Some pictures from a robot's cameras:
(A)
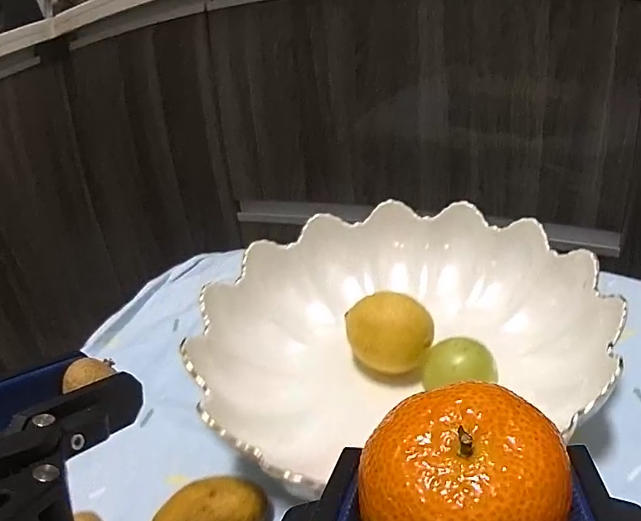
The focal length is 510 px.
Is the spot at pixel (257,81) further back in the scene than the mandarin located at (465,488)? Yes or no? Yes.
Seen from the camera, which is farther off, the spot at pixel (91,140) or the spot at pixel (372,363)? spot at pixel (91,140)
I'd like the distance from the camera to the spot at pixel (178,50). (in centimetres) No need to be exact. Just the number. 74
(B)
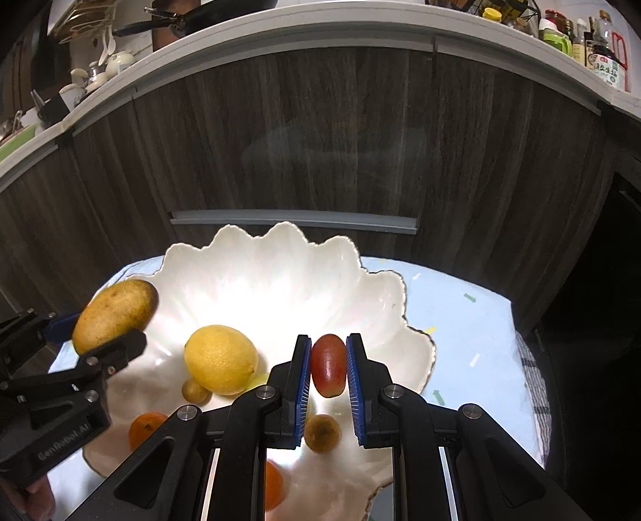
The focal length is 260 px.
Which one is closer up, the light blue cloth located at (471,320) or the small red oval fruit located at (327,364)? small red oval fruit
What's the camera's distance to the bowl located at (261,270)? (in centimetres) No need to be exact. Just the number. 26
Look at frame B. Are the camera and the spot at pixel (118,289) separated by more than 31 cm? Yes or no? No.
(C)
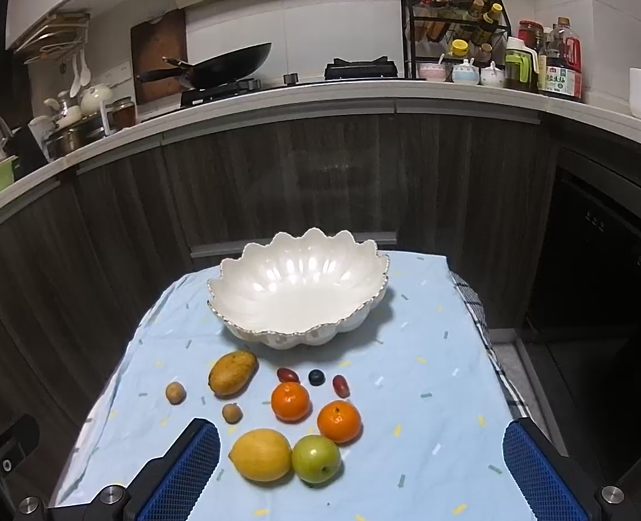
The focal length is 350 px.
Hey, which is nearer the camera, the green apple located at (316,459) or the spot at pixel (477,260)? green apple located at (316,459)
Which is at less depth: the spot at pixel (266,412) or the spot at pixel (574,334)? spot at pixel (266,412)
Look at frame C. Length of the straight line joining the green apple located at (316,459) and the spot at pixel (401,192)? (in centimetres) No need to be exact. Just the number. 68
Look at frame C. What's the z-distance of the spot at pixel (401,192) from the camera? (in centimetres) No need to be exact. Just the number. 83
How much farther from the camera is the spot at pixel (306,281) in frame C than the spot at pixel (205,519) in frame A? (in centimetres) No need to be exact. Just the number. 38
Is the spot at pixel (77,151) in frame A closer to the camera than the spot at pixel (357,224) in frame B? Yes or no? No.
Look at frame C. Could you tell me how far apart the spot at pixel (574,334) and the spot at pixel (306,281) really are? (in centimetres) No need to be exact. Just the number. 62
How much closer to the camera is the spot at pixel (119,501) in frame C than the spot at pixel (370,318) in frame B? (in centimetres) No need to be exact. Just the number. 15
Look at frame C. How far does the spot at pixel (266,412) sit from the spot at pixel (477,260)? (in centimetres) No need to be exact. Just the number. 73
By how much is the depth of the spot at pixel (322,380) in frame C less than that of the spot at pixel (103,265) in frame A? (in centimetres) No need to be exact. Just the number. 64
